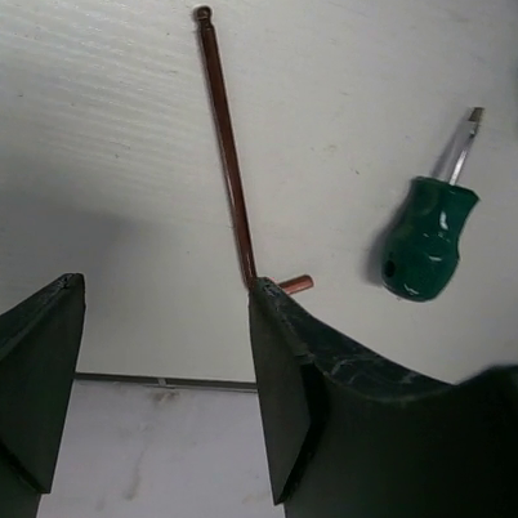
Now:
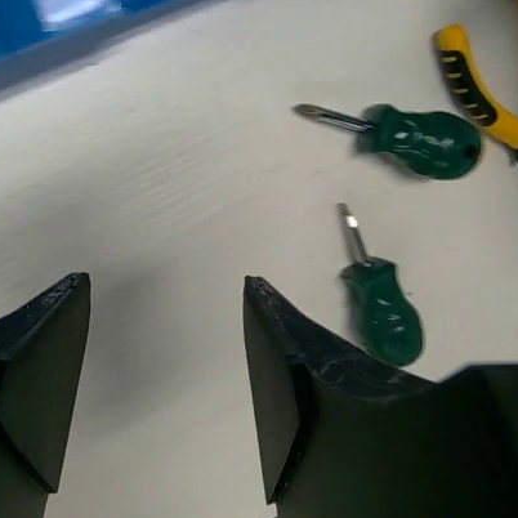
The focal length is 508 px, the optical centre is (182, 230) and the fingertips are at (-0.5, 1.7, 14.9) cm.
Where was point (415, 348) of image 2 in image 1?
[439, 284]
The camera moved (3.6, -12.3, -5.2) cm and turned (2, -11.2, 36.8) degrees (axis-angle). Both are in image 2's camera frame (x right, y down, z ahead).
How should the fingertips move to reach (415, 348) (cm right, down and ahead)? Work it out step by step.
Match in image 1: (439, 284)
Lens distortion: small
Without the rotation = (439, 284) rotated by (-2, 11.2, -36.8) degrees = (556, 89)
Shift in y = 89 - 348 = -259 px
Pixels from centre = 89 - 230 = -141 px
Depth = (focal length * move down - pixels from centre * move ahead) / shift = (508 * (-12.3) - (-141) * (-5.2)) / (-259) = (-6248.4 - 733.2) / (-259) = -6981.6 / (-259) = 27.0 cm
Right of the camera ~ 12.5 cm
Down from the camera ~ 6.3 cm
From the fingertips = (right, down, depth) - fingertips = (12.5, 6.3, 27.0) - (-0.5, 1.7, 14.9) = (13.0, 4.6, 12.1) cm
If I closed now, would that point be between the fingertips? no
